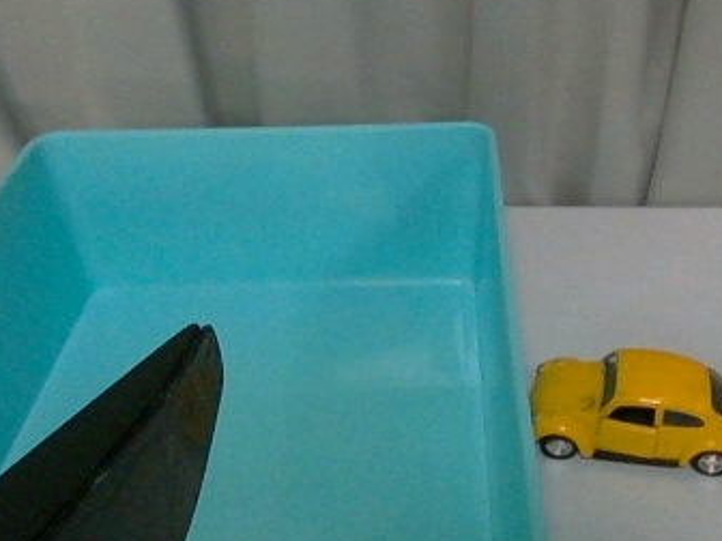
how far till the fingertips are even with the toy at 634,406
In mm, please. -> Close to 195 mm.
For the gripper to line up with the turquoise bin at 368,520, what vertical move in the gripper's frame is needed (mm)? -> It's 250 mm down.
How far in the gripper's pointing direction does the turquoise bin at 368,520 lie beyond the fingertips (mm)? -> 160 mm along the approach axis.
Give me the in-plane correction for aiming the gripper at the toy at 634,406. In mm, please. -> 63 mm to the right and 219 mm down.
